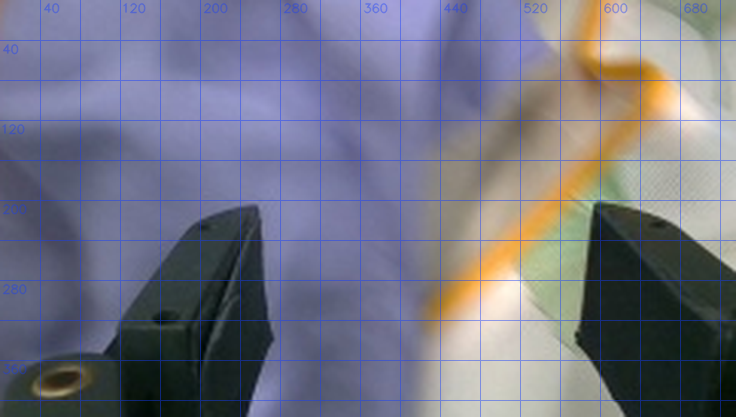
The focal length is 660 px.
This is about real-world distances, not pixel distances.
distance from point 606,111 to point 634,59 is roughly 2.2 cm
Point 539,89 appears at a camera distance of 20.0 cm.
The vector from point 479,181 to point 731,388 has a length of 11.8 cm.
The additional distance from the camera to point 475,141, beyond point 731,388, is 12.0 cm.
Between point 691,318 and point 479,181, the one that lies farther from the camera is point 479,181.
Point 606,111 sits 19.9 cm from the camera.
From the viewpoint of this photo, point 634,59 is 20.6 cm away.
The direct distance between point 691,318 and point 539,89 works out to 13.7 cm.
